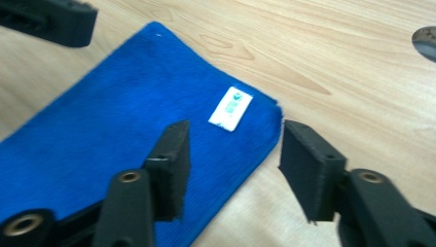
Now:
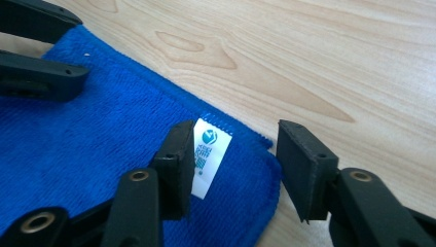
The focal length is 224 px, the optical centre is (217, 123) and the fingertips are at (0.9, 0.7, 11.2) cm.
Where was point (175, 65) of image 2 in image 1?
[212, 55]
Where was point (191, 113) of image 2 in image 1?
[226, 83]
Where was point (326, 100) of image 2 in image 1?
[313, 80]
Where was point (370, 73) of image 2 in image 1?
[343, 66]
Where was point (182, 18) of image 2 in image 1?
[217, 27]
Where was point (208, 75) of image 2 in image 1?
[234, 62]
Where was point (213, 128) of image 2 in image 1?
[240, 92]
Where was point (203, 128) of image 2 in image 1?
[233, 92]
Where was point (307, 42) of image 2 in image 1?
[302, 46]
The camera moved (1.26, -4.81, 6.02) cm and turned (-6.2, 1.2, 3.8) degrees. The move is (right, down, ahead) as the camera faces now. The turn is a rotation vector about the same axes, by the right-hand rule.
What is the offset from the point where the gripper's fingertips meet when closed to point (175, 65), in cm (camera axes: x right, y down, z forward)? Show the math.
Same point in image 1: (212, 55)
Lens distortion: small
With the camera's turn undone = (212, 55) rotated by (6.2, -1.2, -3.8) degrees = (201, 28)
Parallax in y = 28 - 65 = -37 px
Pixels from centre = 28 - 123 = -95 px
Depth = (focal length * move down - pixels from centre * move ahead) / parallax = (224 * (-4.81) - (-95) * 6.02) / (-37) = (-1077.44 - (-571.9)) / (-37) = -505.54 / (-37) = 13.7 cm
Right of the camera = (x - centre x) * depth / focal length = (175 - 217) * 13.7 / 224 = -2.6 cm
Down from the camera = (y - centre y) * depth / focal length = (65 - 123) * 13.7 / 224 = -3.5 cm
From the fingertips = (right, down, depth) - fingertips = (-2.6, -3.5, 13.7) - (0.9, 0.7, 11.2) = (-3.5, -4.2, 2.5) cm
Between the fingers? no
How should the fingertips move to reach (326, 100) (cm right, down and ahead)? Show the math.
Same point in image 1: (313, 80)
Lens distortion: small
With the camera's turn undone = (313, 80) rotated by (6.2, -1.2, -3.8) degrees = (306, 48)
Parallax in y = 48 - 100 = -52 px
Pixels from centre = 48 - 123 = -75 px
Depth = (focal length * move down - pixels from centre * move ahead) / parallax = (224 * (-4.81) - (-75) * 6.02) / (-52) = (-1077.44 - (-451.5)) / (-52) = -625.94 / (-52) = 12.0 cm
Right of the camera = (x - centre x) * depth / focal length = (326 - 217) * 12.0 / 224 = 5.8 cm
Down from the camera = (y - centre y) * depth / focal length = (100 - 123) * 12.0 / 224 = -1.2 cm
From the fingertips = (right, down, depth) - fingertips = (5.8, -1.2, 12.0) - (0.9, 0.7, 11.2) = (4.9, -1.9, 0.8) cm
Between the fingers? no
